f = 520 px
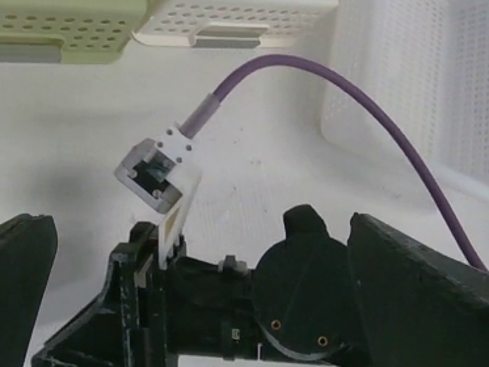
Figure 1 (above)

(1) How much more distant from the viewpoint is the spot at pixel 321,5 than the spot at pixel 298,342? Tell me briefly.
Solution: The spot at pixel 321,5 is 23.6cm farther back.
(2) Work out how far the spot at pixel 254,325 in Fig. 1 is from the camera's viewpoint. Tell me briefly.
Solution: Around 31.7cm.
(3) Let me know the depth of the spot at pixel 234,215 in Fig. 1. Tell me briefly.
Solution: Its depth is about 51.8cm.
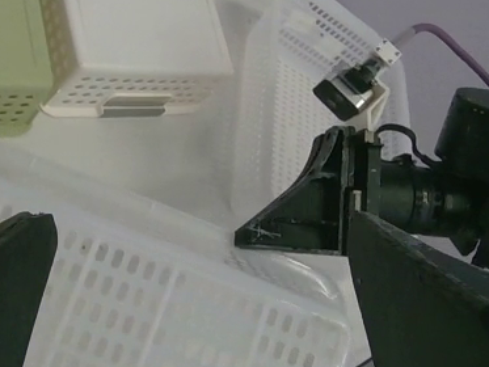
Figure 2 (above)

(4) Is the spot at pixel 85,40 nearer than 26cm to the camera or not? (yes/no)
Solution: No.
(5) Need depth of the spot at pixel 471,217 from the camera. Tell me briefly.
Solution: About 41.4cm from the camera.
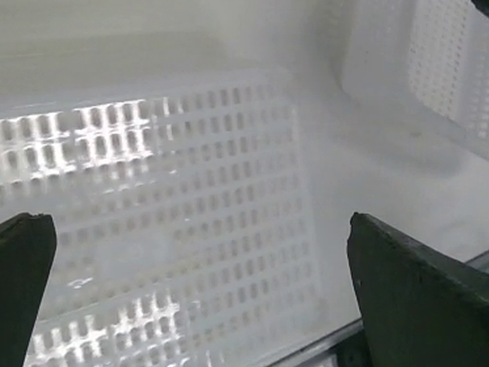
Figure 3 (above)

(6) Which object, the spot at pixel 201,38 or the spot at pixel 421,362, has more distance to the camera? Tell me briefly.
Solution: That's the spot at pixel 201,38.
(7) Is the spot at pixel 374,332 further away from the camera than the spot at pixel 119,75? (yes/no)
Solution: No.
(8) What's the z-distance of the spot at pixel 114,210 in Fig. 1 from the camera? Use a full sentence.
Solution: The camera is 45.0cm from the spot at pixel 114,210 in Fig. 1.
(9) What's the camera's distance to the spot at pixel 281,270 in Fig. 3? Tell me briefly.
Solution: 35.5cm from the camera.
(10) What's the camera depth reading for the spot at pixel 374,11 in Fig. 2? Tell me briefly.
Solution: I'd estimate 83.7cm.
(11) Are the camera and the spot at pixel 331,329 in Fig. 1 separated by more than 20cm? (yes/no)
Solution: Yes.
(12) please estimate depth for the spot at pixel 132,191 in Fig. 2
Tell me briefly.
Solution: 53.2cm, roughly.
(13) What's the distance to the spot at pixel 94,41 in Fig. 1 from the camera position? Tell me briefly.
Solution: Maybe 42.6cm.
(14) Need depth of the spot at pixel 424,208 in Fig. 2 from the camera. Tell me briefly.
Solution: The spot at pixel 424,208 in Fig. 2 sits about 41.0cm away.
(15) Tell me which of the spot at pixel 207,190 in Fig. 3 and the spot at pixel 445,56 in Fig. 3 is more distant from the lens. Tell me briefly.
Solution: Farther: the spot at pixel 445,56 in Fig. 3
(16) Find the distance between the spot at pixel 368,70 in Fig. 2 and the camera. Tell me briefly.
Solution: The depth is 42.0cm.
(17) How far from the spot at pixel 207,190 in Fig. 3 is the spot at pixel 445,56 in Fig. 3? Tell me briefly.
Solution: Approximately 40.9cm.
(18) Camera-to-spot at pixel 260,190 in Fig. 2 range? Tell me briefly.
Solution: That's 54.6cm.
